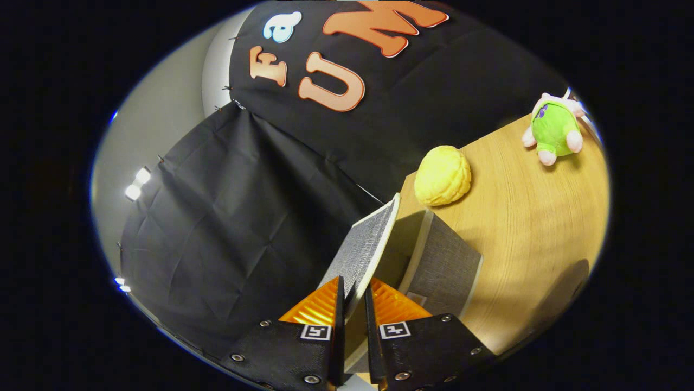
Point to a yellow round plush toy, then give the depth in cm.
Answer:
x=443, y=175, 34.4 centimeters
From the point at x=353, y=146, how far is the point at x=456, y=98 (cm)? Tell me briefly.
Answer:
Approximately 56.6 centimeters.
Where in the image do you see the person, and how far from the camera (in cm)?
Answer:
I can't find the person in this picture.
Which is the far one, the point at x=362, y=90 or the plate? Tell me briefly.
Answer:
This image doesn't seem to have a plate in it.
